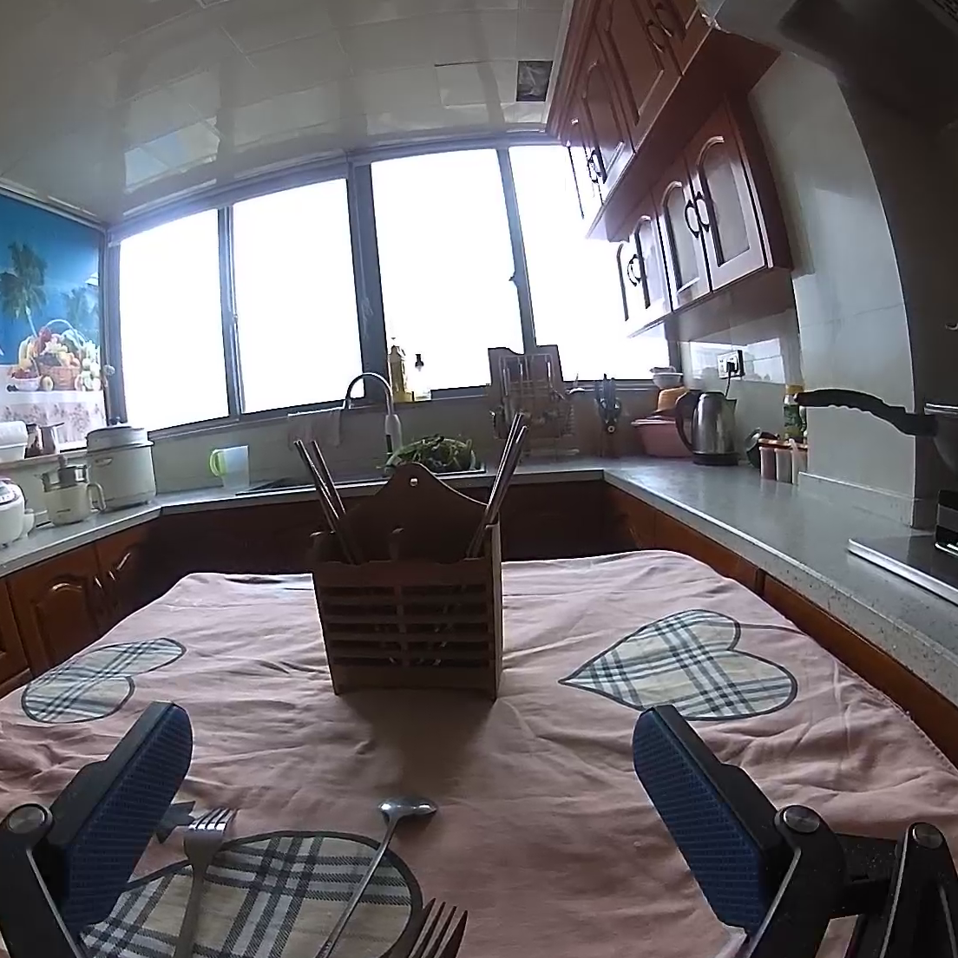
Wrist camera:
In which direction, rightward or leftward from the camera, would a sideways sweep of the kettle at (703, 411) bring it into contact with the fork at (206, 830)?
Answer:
leftward
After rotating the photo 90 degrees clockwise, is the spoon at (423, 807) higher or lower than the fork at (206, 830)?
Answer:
lower
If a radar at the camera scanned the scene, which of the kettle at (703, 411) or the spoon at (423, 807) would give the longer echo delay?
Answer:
the kettle
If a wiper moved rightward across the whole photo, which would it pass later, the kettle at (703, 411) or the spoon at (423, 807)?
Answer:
the kettle
